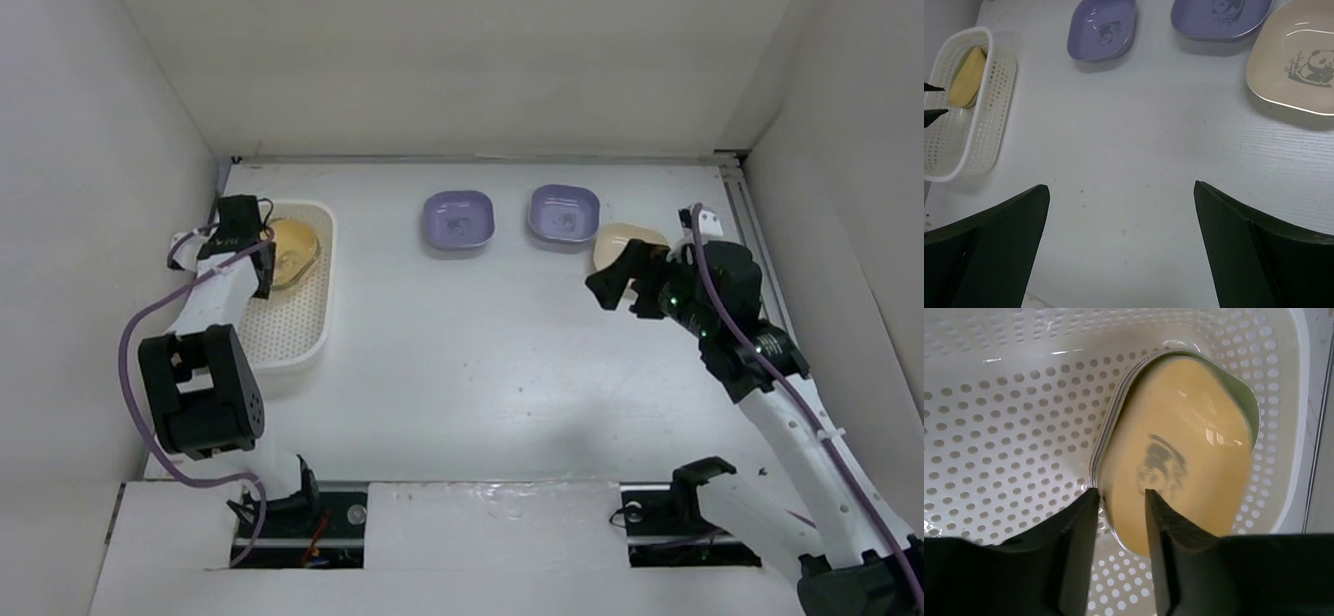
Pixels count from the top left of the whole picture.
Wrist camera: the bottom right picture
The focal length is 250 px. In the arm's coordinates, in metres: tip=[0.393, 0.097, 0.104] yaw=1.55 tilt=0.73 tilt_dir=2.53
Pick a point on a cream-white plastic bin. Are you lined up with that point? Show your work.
Cream-white plastic bin: at (1001, 437)
Spot straight below the gripper: (1107, 480)
Gap right in the picture ≈ -0.061 m
Gap up in the picture ≈ 0.025 m
Picture right, in the arm's axes = (cos(yaw), sin(yaw)) = (cos(1.55), sin(1.55)) = (0.021, 1.000)
Picture up, in the arm's axes = (-sin(yaw), cos(yaw)) = (-1.000, 0.021)
Move = gap right · picture right + gap up · picture up = -0.061 · (0.021, 1.000) + 0.025 · (-1.000, 0.021) = (-0.026, -0.060) m
New position = tip + move = (0.393, 0.097) + (-0.026, -0.060) = (0.367, 0.037) m
Distance to move = √((-0.026)² + (-0.060)²) = 0.065 m
Lined up (within 0.02 m)? 0.065 ≥ 0.02, so no
